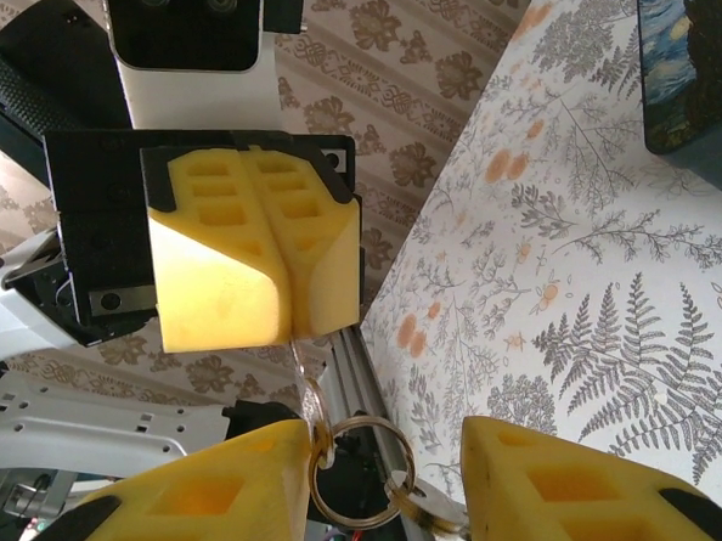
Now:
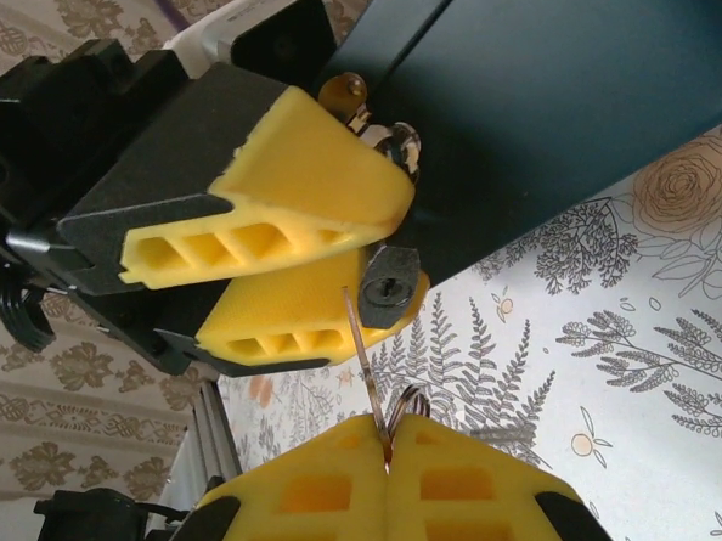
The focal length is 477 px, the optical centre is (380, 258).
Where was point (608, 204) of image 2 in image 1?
out of view
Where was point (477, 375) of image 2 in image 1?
[685, 361]
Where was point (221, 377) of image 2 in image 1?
[364, 323]
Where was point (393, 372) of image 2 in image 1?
[575, 345]
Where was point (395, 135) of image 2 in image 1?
moved
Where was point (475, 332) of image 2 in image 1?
[686, 319]
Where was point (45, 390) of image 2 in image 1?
hidden
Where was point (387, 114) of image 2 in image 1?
moved
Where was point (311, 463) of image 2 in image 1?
on the gripper
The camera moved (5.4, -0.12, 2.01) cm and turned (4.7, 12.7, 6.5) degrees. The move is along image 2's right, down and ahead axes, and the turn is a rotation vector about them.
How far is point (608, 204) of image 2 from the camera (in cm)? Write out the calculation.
Same point in image 1: out of view, so can't triangulate
Depth by eye ≈ 20.0 cm
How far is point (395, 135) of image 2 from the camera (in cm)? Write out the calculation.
Same point in image 1: it moved, so can't triangulate
Depth by eye ≈ 12.1 cm
